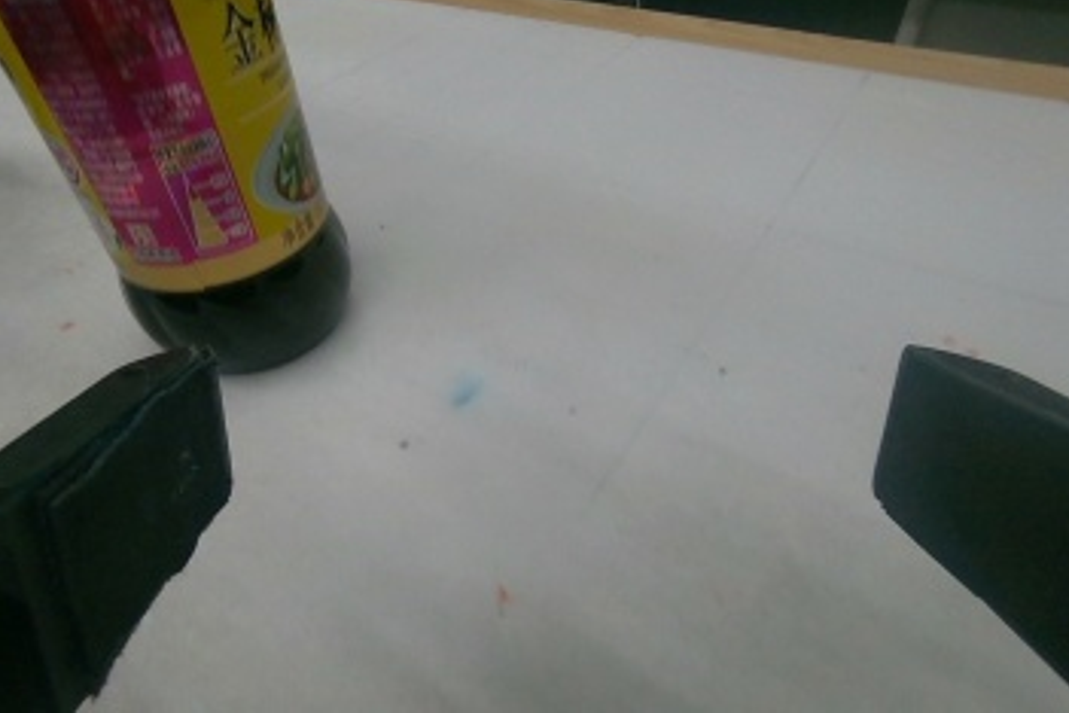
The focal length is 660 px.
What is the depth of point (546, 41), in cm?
37.7
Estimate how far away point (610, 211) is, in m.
0.246
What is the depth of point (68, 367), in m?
0.204
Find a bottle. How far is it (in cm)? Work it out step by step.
Pixel: (178, 166)
Edges: (76, 197), (292, 77)
Size in pixels = √((292 - 76)² + (197 - 77)²) = 247 px
Physical size ≈ 5.9 cm
Depth = focal length × physical size / size in pixels = 660 × 5.9 / 247 = 15.8 cm
